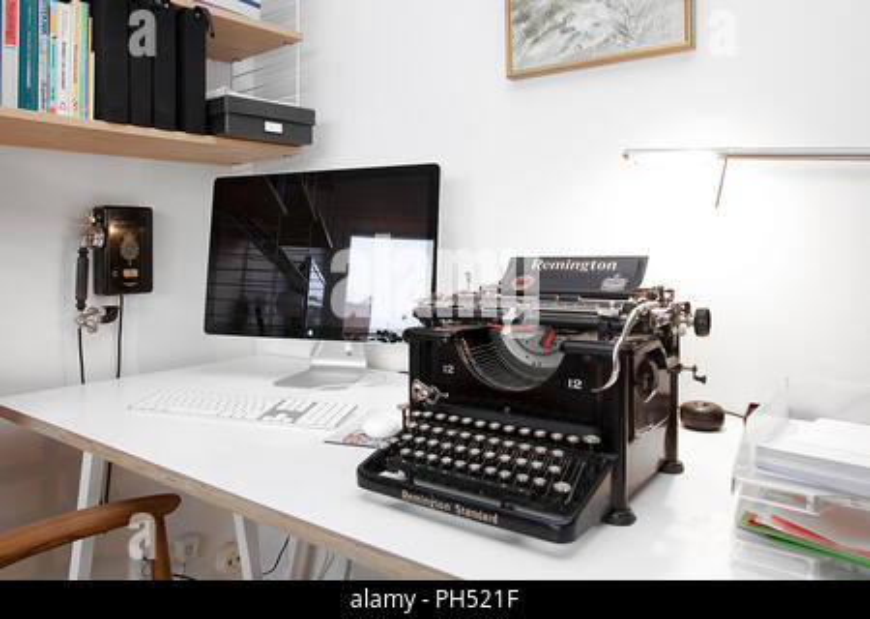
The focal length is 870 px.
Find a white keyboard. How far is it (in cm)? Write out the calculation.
Location: (246, 409)
Edge pixels: (130, 405), (348, 414)
Size in the image = √((348 - 130)² + (414 - 405)²) = 218 px
Physical size ≈ 42.8 cm
Distance = focal length × physical size / size in the image = 870 × 42.8 / 218 = 170.8 cm
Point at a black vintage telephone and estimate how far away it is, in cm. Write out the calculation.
Location: (113, 260)
Edge pixels: (89, 331), (132, 207)
Size in the image = √((132 - 89)² + (331 - 207)²) = 131 px
Physical size ≈ 31.3 cm
Distance = focal length × physical size / size in the image = 870 × 31.3 / 131 = 207.9 cm
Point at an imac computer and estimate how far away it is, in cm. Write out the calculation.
Location: (323, 262)
Edge pixels: (207, 294), (437, 227)
Size in the image = √((437 - 207)² + (294 - 227)²) = 240 px
Physical size ≈ 54.4 cm
Distance = focal length × physical size / size in the image = 870 × 54.4 / 240 = 197.2 cm
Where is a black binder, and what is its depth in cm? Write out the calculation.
Location: (192, 68)
Edge pixels: (190, 132), (194, 8)
Size in the image = √((194 - 190)² + (132 - 8)²) = 124 px
Physical size ≈ 27.2 cm
Distance = focal length × physical size / size in the image = 870 × 27.2 / 124 = 190.8 cm
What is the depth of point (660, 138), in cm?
171.5
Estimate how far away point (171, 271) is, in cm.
227.8
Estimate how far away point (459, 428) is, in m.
1.379
